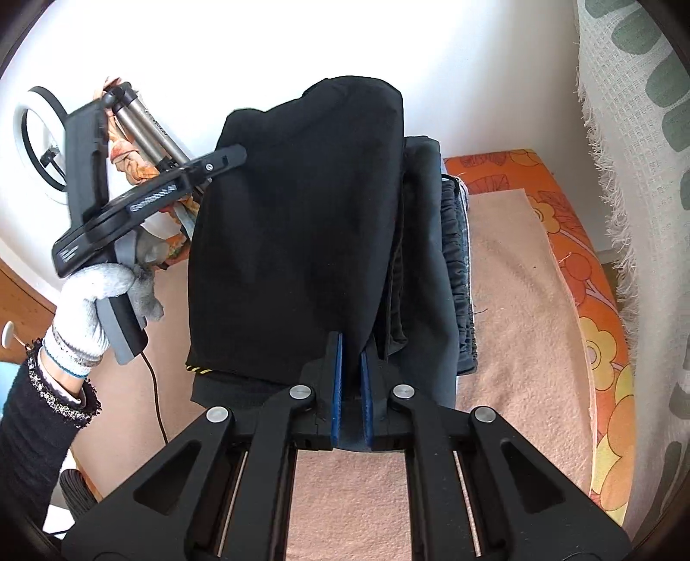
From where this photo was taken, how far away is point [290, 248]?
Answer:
17.1 cm.
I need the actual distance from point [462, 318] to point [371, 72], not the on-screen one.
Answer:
26.9 cm.
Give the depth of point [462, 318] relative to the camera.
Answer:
13.3 cm.
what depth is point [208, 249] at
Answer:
19.6 cm.
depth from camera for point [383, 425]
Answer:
6.5 cm.
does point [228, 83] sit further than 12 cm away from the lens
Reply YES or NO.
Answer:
YES.
